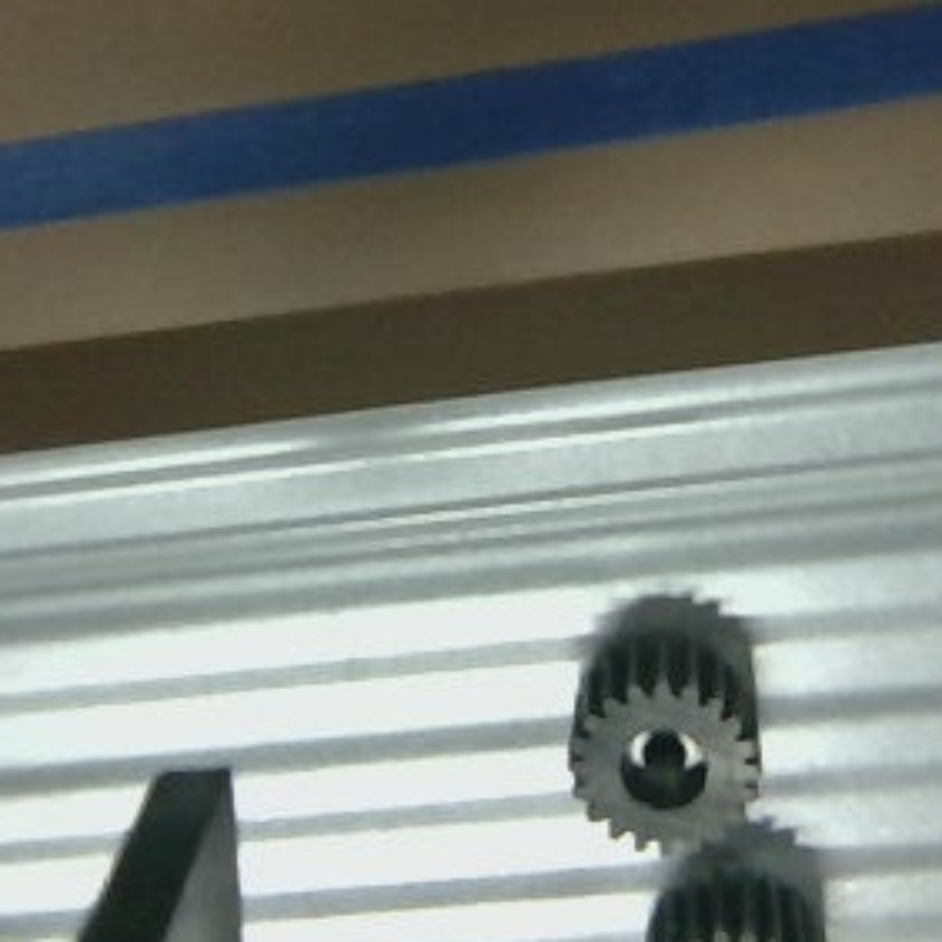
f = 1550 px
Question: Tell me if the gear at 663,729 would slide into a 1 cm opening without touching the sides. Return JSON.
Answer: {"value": false}

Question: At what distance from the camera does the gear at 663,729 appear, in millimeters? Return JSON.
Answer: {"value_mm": 173}

